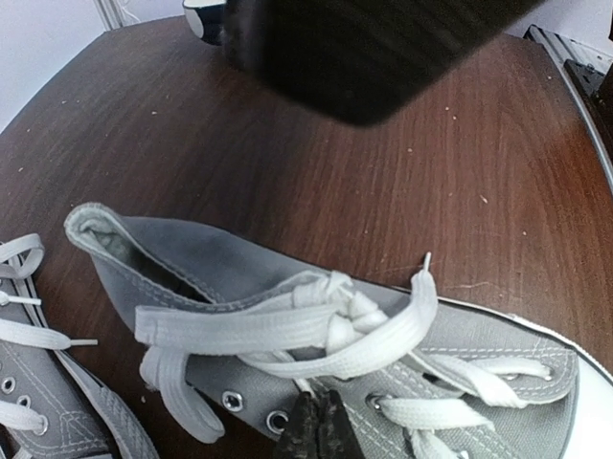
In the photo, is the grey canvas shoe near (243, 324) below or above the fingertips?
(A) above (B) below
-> A
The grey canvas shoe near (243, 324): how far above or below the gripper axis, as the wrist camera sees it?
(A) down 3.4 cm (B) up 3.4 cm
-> B
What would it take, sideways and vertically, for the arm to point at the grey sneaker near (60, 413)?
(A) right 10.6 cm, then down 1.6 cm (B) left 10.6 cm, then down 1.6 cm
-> B
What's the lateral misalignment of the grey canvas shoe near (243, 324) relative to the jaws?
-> Left 1.9 cm
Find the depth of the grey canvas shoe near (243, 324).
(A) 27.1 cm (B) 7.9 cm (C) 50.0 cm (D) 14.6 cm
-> B
